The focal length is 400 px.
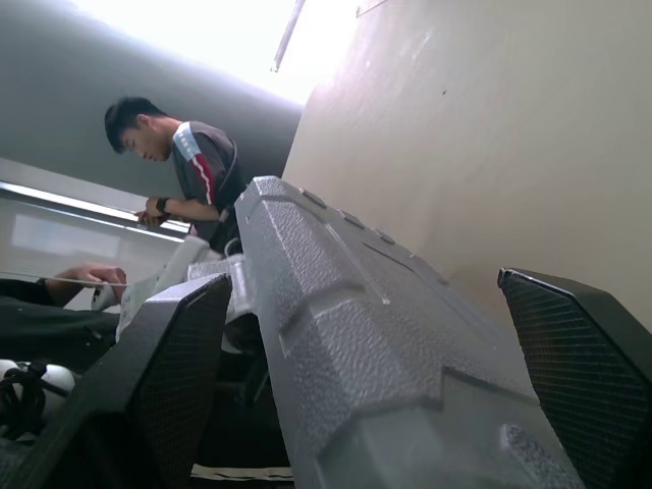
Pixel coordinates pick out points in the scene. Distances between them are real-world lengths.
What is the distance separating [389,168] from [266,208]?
234 mm

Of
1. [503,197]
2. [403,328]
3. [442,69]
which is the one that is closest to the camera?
[403,328]

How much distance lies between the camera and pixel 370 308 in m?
0.085

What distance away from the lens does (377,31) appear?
18.45 inches

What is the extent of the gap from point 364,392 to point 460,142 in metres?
0.238

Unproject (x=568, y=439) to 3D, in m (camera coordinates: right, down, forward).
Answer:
(0.046, 0.036, 0.074)

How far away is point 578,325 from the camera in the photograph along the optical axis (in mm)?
72

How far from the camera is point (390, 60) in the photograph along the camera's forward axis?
41.2 cm

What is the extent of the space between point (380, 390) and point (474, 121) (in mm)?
236

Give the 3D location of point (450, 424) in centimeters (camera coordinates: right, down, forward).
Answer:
(2.0, 2.9, 6.5)

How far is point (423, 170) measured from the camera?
30.3cm

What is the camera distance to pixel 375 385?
0.067 metres

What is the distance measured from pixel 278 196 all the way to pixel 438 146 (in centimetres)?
18.3

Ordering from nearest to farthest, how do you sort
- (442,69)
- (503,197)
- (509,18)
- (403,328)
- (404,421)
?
(404,421) → (403,328) → (503,197) → (509,18) → (442,69)

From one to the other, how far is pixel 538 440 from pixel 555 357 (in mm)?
17

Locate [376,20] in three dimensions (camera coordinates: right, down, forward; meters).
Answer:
(0.061, -0.272, 0.481)

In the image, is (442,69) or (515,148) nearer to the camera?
(515,148)

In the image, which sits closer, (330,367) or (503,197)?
(330,367)

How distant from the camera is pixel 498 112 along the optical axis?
236mm

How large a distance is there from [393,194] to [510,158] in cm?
13.2

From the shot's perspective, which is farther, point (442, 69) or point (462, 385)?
point (442, 69)

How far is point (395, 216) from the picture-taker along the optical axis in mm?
323

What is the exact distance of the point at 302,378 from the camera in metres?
0.079
